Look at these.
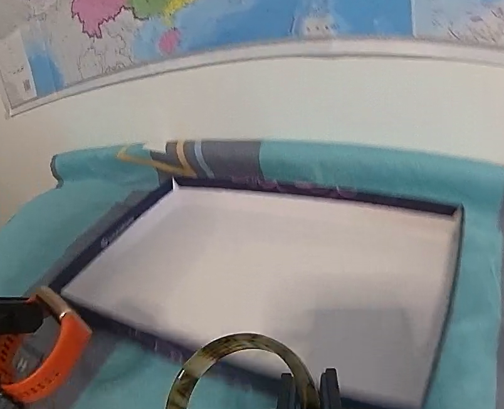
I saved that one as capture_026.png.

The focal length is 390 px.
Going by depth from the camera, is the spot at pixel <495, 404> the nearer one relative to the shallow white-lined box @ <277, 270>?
yes
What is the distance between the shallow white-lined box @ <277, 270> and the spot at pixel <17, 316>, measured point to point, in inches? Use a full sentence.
The real-world distance between the shallow white-lined box @ <277, 270> and the spot at pixel <17, 316> is approximately 7.4 in.
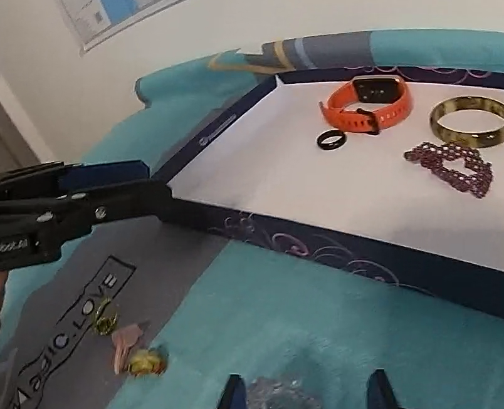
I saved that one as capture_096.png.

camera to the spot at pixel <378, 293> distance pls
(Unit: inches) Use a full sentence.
From the viewpoint of this photo, the spot at pixel <378, 293> is 6.6 in away.
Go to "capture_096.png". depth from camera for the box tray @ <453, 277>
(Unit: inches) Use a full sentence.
The distance between the lens and the box tray @ <453, 277> is 5.3 in.
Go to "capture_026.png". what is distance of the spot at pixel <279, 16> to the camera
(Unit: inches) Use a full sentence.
Seen from the camera, the spot at pixel <279, 16> lies at a depth of 14.1 in.
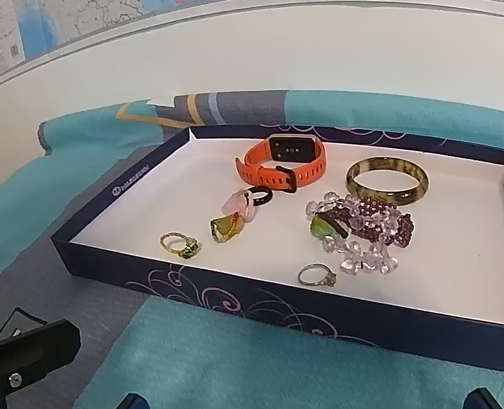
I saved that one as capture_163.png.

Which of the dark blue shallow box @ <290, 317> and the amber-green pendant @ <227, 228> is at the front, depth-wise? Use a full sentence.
In the comparison between the dark blue shallow box @ <290, 317> and the amber-green pendant @ <227, 228>, the closer to the camera is the dark blue shallow box.
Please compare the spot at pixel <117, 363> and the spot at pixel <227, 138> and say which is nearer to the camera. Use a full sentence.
Between the spot at pixel <117, 363> and the spot at pixel <227, 138>, the one more in the foreground is the spot at pixel <117, 363>.
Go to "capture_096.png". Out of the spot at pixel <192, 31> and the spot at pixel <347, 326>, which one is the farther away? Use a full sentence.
Out of the spot at pixel <192, 31> and the spot at pixel <347, 326>, the one further from the camera is the spot at pixel <192, 31>.
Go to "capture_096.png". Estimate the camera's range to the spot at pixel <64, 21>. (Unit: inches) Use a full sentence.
The estimated depth of the spot at pixel <64, 21> from the camera is 27.5 in.
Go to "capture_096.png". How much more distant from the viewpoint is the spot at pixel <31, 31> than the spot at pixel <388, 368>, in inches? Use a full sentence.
The depth gap between the spot at pixel <388, 368> and the farther spot at pixel <31, 31> is 26.6 in.
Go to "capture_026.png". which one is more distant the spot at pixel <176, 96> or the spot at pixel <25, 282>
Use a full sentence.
Depth comparison of the spot at pixel <176, 96> and the spot at pixel <25, 282>: the farther is the spot at pixel <176, 96>.
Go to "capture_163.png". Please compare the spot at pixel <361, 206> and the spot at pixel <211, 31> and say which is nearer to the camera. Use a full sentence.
Measured from the camera, the closer of the spot at pixel <361, 206> and the spot at pixel <211, 31> is the spot at pixel <361, 206>.
